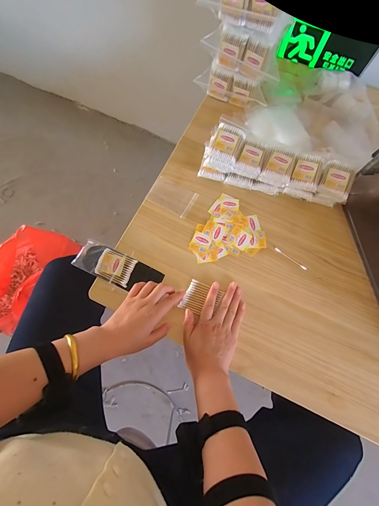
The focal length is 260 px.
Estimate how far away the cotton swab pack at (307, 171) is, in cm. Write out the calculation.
Edge pixels: (311, 155), (301, 190)
Physical span ~ 7.3 cm
Span in pixels = sqrt((311 - 301)**2 + (190 - 155)**2) = 36 px
Depth = focal length * physical span / span in pixels = 260 * 7.3 / 36 = 52.7 cm
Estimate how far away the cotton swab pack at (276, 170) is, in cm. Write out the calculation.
Edge pixels: (282, 150), (270, 185)
Physical span ~ 7.6 cm
Span in pixels = sqrt((282 - 270)**2 + (185 - 150)**2) = 37 px
Depth = focal length * physical span / span in pixels = 260 * 7.6 / 37 = 53.4 cm
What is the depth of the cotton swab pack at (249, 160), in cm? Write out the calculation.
Edge pixels: (256, 142), (244, 176)
Physical span ~ 7.6 cm
Span in pixels = sqrt((256 - 244)**2 + (176 - 142)**2) = 36 px
Depth = focal length * physical span / span in pixels = 260 * 7.6 / 36 = 54.9 cm
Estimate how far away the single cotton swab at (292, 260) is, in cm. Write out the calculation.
Edge pixels: (274, 248), (307, 270)
Physical span ~ 8.1 cm
Span in pixels = sqrt((307 - 274)**2 + (270 - 248)**2) = 40 px
Depth = focal length * physical span / span in pixels = 260 * 8.1 / 40 = 52.6 cm
